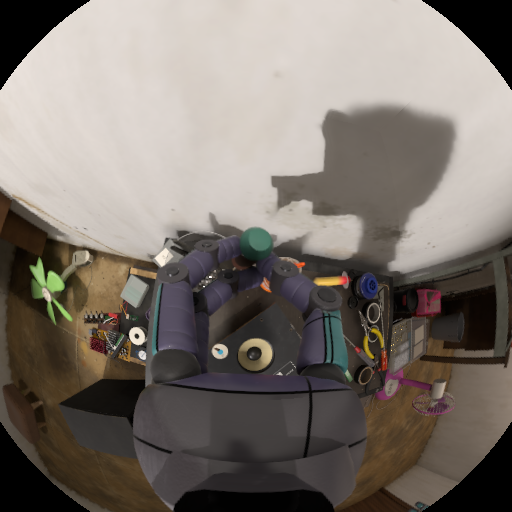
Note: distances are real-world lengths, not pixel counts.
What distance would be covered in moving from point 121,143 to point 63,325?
1006 mm

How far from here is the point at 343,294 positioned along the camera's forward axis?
13.48 inches

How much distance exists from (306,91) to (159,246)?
471mm

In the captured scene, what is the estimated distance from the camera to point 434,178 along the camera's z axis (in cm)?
10.6

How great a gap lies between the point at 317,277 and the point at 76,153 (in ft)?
1.40

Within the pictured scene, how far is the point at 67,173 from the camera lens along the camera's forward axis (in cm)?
14.1

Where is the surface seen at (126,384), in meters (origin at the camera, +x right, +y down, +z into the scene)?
(-0.516, 0.512, 0.474)

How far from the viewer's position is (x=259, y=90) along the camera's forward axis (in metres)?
0.08

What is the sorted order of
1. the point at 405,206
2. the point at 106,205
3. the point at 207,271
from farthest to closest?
the point at 106,205, the point at 405,206, the point at 207,271

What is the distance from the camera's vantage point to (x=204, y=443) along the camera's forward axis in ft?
0.06

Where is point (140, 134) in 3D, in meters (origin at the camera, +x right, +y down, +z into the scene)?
(-0.100, -0.105, 0.113)

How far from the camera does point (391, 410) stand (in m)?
0.70

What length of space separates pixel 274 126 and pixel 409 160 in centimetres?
11.8

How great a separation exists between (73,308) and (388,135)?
111.5 centimetres

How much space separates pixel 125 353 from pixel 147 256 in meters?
0.35

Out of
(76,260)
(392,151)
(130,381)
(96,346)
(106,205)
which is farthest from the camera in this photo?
(76,260)

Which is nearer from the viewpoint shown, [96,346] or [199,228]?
[199,228]

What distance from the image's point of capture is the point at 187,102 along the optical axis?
0.09 metres

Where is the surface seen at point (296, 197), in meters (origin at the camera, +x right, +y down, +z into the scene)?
(0.045, -0.064, 0.192)

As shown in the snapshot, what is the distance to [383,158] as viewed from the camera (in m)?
0.11

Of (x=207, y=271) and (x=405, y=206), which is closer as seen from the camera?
(x=207, y=271)

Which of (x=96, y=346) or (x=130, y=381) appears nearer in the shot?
(x=96, y=346)

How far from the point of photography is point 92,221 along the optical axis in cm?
30.7
